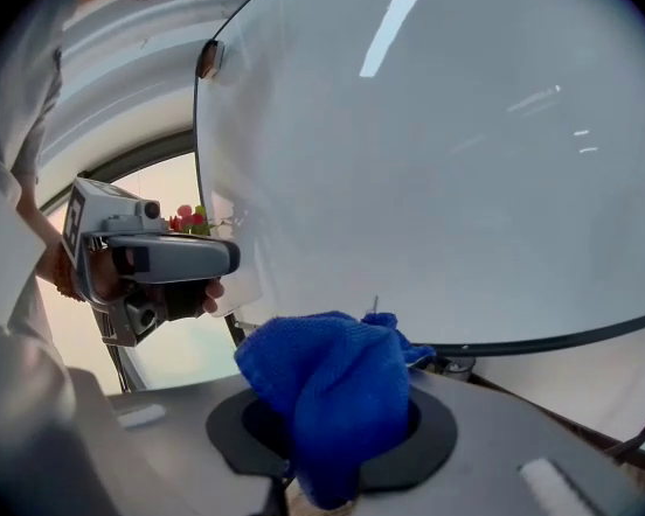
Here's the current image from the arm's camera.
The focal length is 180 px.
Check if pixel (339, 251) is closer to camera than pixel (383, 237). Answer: no
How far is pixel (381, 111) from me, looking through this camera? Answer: It's roughly 7.2 inches from the lens.
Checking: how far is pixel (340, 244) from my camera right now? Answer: 10.0 inches or so.
